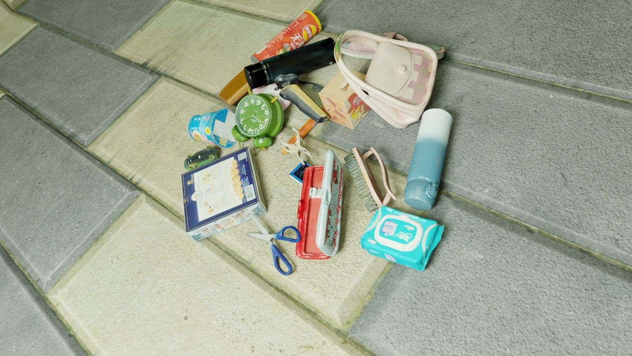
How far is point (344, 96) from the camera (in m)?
1.02
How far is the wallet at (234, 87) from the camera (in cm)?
125.3
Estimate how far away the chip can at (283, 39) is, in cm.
127.8
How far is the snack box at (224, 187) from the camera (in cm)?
104.6
